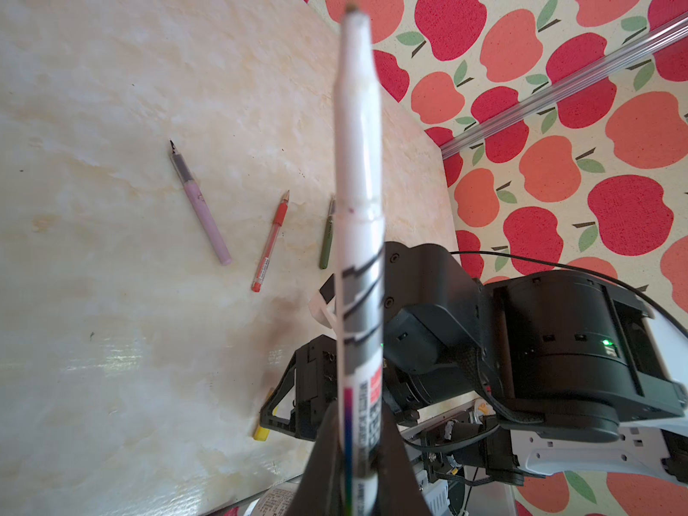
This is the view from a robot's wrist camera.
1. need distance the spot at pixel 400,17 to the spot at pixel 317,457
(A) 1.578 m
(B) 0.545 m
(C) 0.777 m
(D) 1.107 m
(C)
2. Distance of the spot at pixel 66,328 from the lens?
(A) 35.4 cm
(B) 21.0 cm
(B)
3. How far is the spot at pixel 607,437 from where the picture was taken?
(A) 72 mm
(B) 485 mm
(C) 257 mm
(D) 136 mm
(D)
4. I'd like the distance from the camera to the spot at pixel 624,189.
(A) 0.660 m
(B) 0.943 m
(A)
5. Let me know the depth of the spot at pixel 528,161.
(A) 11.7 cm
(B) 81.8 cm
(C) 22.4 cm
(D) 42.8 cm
(B)
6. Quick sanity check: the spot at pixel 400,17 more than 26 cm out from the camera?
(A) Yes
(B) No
(A)
